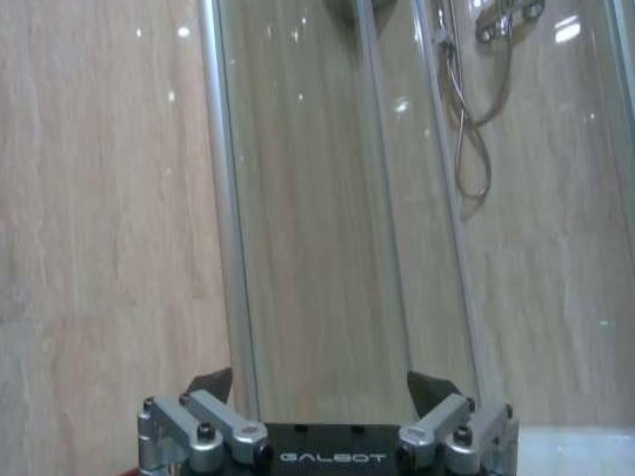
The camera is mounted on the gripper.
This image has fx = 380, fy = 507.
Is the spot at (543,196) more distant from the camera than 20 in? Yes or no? Yes.
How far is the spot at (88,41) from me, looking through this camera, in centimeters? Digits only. 64.7
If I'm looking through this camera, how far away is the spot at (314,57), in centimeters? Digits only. 76.0
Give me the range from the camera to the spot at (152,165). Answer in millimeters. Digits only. 710
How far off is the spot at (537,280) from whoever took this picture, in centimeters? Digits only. 125.2
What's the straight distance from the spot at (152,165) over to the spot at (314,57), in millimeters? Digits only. 350
